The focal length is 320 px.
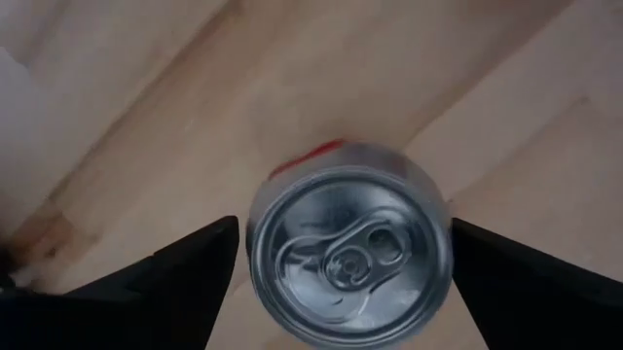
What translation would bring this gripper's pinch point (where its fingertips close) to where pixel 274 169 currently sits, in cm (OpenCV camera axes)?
(-3.6, -2.5, 9.7)

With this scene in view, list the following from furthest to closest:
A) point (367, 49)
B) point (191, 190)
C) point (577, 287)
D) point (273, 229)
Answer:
point (191, 190) > point (367, 49) > point (273, 229) > point (577, 287)

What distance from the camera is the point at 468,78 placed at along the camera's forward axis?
19.2 cm

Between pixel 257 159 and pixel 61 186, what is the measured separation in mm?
137

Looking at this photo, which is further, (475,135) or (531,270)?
(475,135)

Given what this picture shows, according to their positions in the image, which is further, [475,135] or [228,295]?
[228,295]

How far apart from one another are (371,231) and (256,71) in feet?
0.471

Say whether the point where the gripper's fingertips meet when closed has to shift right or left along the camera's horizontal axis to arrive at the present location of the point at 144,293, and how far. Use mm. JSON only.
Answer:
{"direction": "left", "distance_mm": 41}

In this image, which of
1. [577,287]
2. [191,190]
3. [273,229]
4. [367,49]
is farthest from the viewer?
[191,190]

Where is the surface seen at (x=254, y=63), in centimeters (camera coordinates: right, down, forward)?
(-3.7, -7.1, 19.4)

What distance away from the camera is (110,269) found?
225mm

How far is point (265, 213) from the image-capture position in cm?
9.0

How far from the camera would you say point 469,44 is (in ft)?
0.617

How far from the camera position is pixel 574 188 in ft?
0.667

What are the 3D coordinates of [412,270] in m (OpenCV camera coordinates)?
(0.028, 0.027, 0.091)

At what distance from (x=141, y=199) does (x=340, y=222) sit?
0.580 ft

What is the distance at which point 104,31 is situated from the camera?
0.632 ft

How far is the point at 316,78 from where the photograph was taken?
0.195 meters

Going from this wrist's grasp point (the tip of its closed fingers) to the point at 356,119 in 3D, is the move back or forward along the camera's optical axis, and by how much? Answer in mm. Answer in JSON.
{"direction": "forward", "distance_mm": 90}

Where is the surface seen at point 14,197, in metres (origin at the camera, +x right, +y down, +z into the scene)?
(-0.208, 0.014, 0.216)

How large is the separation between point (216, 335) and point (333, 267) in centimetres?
18.6

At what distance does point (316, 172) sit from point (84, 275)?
231 millimetres

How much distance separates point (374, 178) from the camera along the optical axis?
3.36 inches

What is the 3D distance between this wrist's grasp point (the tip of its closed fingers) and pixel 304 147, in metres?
0.103

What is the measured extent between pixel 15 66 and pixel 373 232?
0.249 meters

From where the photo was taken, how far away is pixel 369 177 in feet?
0.280

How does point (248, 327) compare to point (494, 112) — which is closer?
point (494, 112)
